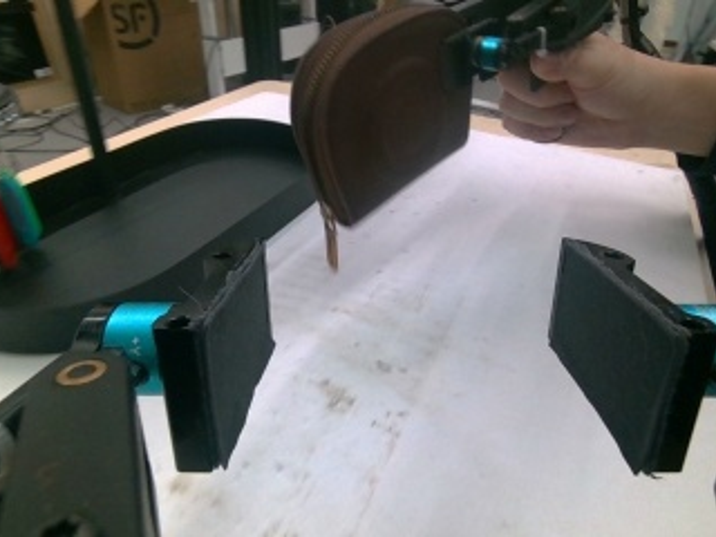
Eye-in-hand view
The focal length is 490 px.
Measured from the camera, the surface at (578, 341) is 9.7 cm away.
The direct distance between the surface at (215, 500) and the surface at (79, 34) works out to 30.5 cm.
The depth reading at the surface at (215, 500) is 19.1 cm.
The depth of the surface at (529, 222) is 38.0 cm.
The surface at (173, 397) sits 7.7 cm from the camera.
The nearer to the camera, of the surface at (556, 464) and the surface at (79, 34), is the surface at (556, 464).
